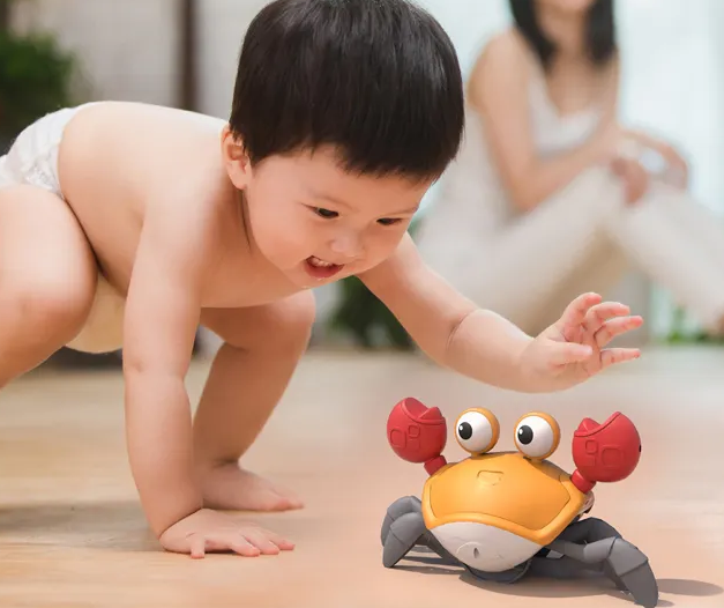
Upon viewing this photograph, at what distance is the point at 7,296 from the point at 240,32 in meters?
2.95

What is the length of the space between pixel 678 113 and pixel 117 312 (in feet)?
10.6

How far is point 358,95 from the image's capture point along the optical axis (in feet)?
3.17

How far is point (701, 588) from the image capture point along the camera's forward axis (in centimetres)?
93

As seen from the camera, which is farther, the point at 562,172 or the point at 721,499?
the point at 562,172

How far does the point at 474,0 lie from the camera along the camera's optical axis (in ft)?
13.5

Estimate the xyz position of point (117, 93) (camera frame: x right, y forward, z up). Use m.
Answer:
(-0.77, 3.97, 0.67)

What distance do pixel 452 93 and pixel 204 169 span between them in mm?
261

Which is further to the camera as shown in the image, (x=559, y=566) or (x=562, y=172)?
(x=562, y=172)

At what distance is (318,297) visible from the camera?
4090 mm

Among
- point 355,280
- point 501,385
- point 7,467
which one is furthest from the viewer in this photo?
point 355,280

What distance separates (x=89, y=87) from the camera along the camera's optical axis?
3.92 metres

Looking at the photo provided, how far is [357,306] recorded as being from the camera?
3807 mm

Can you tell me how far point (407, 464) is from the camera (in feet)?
5.15

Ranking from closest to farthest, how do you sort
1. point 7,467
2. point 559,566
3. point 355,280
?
point 559,566, point 7,467, point 355,280

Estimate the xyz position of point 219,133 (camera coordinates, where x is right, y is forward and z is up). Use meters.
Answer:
(-0.14, 1.22, 0.17)

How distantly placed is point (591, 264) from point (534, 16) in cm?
69

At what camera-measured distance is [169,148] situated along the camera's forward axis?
121 centimetres

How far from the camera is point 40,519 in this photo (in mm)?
1208

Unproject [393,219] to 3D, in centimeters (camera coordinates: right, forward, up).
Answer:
(3, 103, 7)

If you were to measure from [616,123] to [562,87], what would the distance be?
0.57ft

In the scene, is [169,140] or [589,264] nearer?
[169,140]

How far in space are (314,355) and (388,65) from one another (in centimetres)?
264
